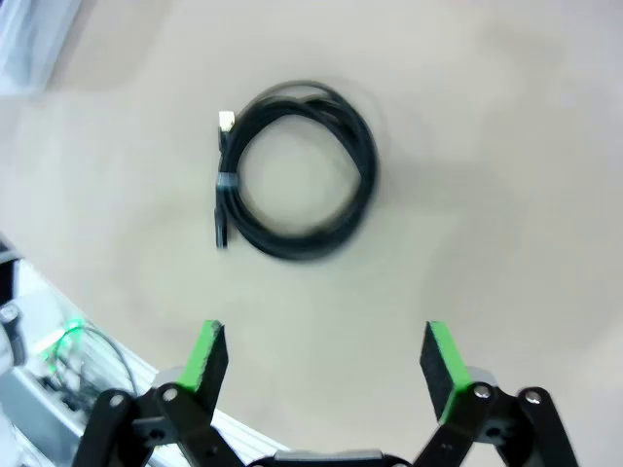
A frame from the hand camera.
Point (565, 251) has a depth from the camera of 250 millimetres.
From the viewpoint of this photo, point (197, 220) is 311 millimetres away.
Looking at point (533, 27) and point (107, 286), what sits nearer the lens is point (533, 27).
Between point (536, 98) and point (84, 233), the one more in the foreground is point (536, 98).
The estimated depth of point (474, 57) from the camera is 234 millimetres.
